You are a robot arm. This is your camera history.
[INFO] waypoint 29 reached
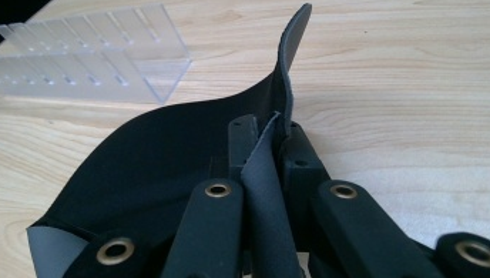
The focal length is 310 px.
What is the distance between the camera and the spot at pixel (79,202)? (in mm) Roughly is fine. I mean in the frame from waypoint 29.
~224 millimeters
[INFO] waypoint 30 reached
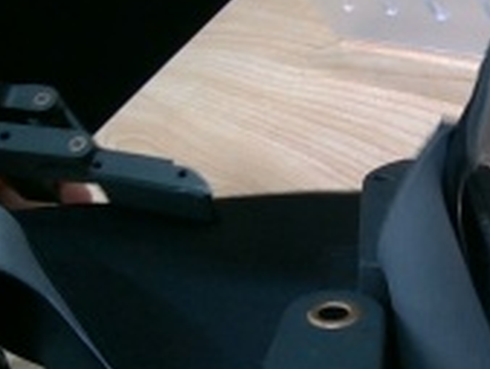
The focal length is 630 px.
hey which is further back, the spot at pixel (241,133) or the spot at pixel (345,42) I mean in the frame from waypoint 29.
the spot at pixel (345,42)
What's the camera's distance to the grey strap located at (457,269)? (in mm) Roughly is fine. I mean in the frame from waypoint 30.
~80 millimeters
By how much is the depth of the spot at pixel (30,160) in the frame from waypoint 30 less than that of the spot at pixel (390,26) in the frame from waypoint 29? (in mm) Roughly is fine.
59 millimeters
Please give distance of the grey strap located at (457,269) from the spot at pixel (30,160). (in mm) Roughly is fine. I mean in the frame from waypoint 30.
~153 millimeters
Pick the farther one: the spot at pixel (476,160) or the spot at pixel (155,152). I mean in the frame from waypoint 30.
the spot at pixel (155,152)
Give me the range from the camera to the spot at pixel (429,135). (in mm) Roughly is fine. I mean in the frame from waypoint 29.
~194 millimeters
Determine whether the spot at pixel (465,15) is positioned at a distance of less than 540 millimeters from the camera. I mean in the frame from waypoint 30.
yes
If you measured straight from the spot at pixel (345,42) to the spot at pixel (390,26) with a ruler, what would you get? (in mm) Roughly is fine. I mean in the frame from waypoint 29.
~39 millimeters
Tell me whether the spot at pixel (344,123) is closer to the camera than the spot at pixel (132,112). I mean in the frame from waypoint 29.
yes
